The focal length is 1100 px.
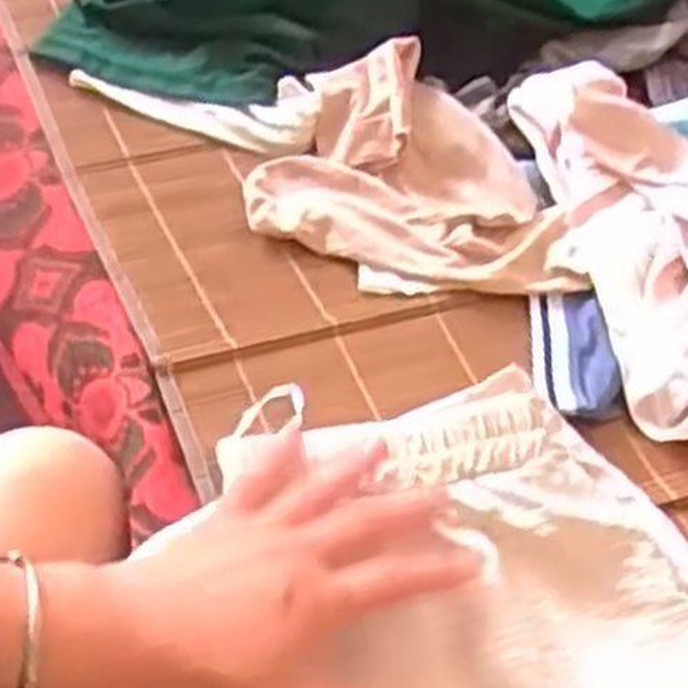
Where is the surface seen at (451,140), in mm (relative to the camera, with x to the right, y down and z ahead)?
(68, -131, 727)

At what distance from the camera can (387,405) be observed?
61.5 centimetres

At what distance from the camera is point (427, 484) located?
54.0 centimetres

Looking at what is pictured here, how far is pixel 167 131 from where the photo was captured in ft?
2.362

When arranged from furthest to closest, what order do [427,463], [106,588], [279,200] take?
1. [279,200]
2. [427,463]
3. [106,588]

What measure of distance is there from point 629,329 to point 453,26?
24.3cm

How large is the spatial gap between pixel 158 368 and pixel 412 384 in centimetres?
14.2

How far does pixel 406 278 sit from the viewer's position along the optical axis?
0.667 meters

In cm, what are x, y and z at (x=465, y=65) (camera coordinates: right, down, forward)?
(7.9, -18.4, 75.1)

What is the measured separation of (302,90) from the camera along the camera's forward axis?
731mm

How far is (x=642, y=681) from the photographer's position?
1.692 feet

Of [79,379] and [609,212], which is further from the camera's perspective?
[609,212]

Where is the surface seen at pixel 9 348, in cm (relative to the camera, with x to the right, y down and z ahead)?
(-20.1, 0.3, 64.3)

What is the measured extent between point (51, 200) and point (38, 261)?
45mm

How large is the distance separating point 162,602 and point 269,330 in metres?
0.222

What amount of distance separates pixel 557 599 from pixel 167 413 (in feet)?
0.705

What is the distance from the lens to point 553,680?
1.652ft

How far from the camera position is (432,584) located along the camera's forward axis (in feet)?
1.582

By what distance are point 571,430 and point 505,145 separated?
219mm

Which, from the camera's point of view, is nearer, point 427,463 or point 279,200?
point 427,463

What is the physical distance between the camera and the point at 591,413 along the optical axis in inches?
24.70

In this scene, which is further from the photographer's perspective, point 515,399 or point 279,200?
point 279,200

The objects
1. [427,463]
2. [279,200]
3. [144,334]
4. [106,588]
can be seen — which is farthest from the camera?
[279,200]
